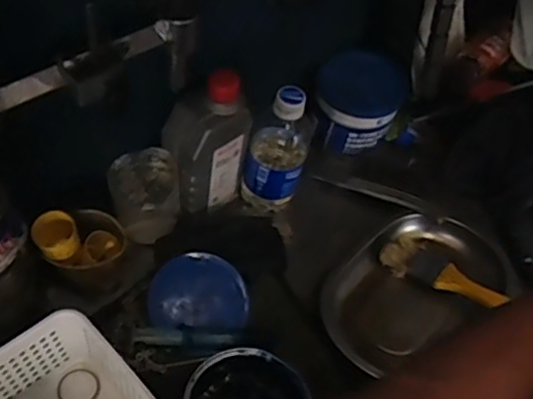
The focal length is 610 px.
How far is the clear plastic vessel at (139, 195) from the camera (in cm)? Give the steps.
Edges: (145, 148), (145, 244)
Real span ≈ 10.0 cm
Span in the image = 244 − 148 = 96 px
Depth = focal length × real span / span in the image = 610 × 10.0 / 96 = 63.5 cm
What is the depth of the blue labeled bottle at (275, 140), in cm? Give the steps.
Edges: (295, 85), (260, 209)
Real span ≈ 13.8 cm
Span in the image = √((295 − 260)² + (209 − 85)²) = 129 px
Depth = focal length × real span / span in the image = 610 × 13.8 / 129 = 65.3 cm
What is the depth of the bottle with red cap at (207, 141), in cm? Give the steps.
Edges: (211, 73), (211, 210)
Real span ≈ 13.8 cm
Span in the image = 210 − 73 = 137 px
Depth = focal length × real span / span in the image = 610 × 13.8 / 137 = 61.4 cm
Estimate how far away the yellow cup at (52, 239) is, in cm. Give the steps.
Edges: (55, 210), (55, 261)
Real span ≈ 4.7 cm
Span in the image = 261 − 210 = 51 px
Depth = focal length × real span / span in the image = 610 × 4.7 / 51 = 56.2 cm
